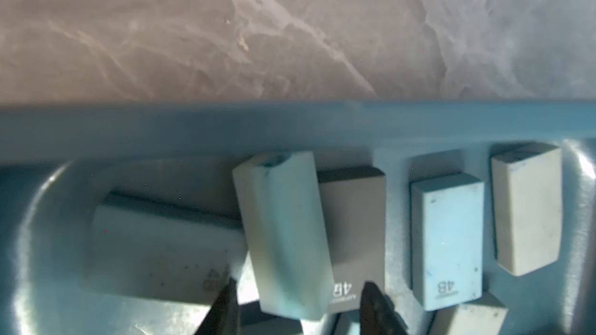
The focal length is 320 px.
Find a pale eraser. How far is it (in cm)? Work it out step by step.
Position in the image: (280, 225)
Edge pixels: (247, 244), (326, 230)
Size in the image = √((326 − 247)² + (244 − 230)²) = 80 px
True size ≈ 2.4 cm
Distance from the camera = focal length × true size ÷ size in the image = 320 × 2.4 ÷ 80 = 9.6 cm
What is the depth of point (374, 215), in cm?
10.7
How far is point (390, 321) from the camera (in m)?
0.077
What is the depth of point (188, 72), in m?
0.098
